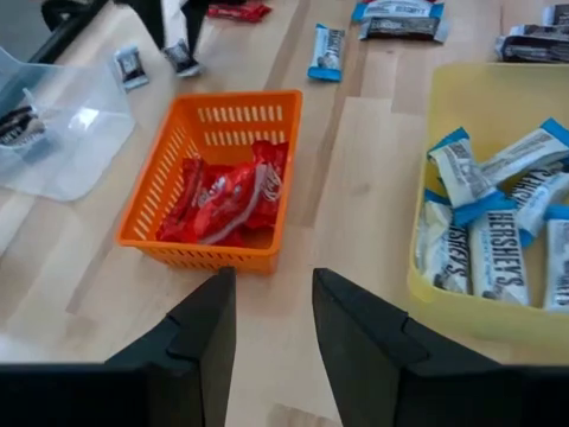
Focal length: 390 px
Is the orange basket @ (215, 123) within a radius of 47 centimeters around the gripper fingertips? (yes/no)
Yes.
